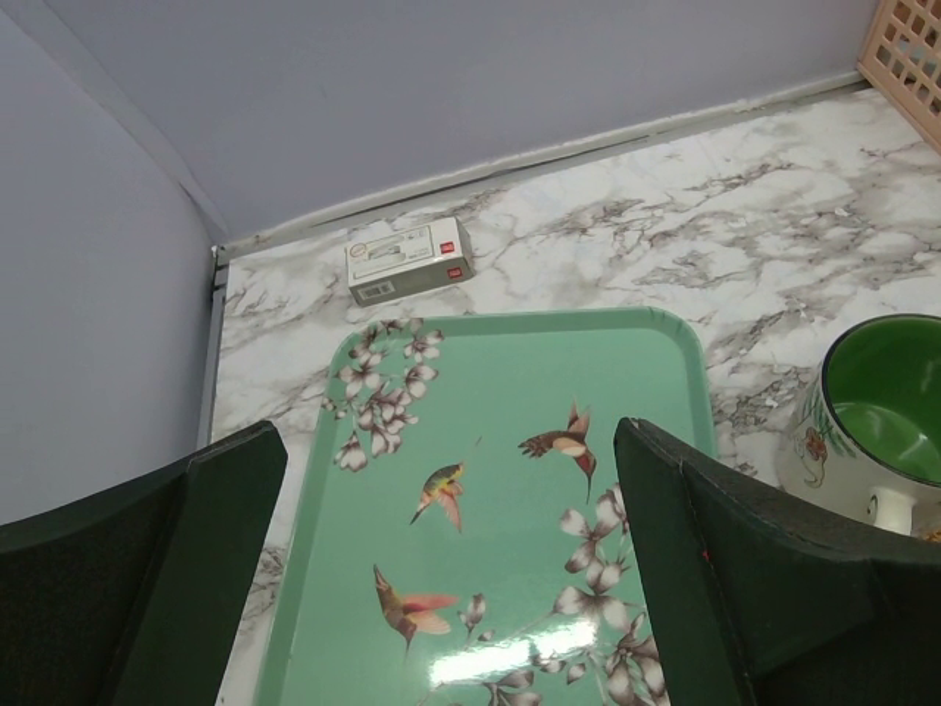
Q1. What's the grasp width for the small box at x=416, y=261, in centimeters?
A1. 5.7 centimeters

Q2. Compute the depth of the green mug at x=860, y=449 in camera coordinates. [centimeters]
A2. 28.6 centimeters

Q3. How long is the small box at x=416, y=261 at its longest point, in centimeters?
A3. 11.4 centimeters

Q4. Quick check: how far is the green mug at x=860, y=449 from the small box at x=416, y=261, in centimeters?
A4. 36.9 centimeters

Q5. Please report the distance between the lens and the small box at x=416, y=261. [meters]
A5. 0.525 meters

